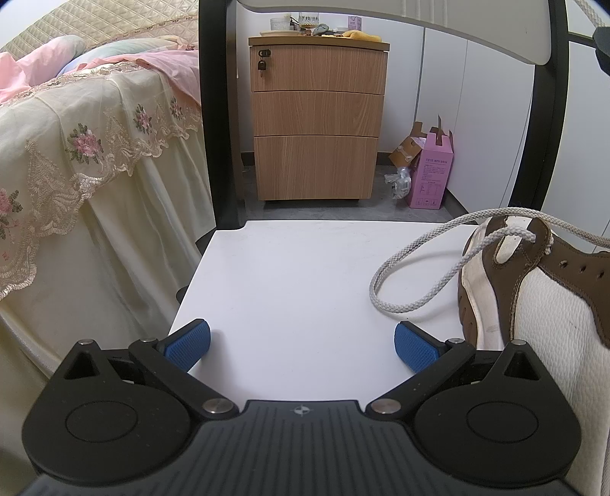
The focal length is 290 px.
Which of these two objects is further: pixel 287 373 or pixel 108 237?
pixel 108 237

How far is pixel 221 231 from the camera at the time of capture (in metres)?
0.240

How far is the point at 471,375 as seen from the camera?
0.078 metres

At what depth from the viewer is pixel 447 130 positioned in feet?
3.066

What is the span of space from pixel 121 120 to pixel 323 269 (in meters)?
0.355

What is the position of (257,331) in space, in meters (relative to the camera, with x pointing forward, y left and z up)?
(0.162, 0.025, -0.045)

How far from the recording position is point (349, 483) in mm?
38

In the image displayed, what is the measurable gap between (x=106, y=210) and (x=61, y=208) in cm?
7.4

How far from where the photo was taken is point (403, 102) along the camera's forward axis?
1154mm

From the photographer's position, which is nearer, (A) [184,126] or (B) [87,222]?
(B) [87,222]

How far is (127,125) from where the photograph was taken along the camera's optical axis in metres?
0.326

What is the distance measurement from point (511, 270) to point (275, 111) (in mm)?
815

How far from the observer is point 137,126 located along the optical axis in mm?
344

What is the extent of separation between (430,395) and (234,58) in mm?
237

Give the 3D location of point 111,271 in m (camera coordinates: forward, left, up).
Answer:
(0.289, 0.229, -0.020)

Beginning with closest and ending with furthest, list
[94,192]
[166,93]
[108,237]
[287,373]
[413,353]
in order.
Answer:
[413,353], [287,373], [94,192], [108,237], [166,93]

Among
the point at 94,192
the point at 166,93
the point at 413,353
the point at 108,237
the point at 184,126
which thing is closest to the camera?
the point at 413,353

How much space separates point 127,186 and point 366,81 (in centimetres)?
71.8

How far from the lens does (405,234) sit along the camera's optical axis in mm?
239

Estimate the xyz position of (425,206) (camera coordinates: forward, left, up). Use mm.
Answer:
(1039, -490, 194)

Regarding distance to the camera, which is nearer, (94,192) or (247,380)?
(247,380)

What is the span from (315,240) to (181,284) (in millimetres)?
340

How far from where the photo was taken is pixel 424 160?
0.913 meters
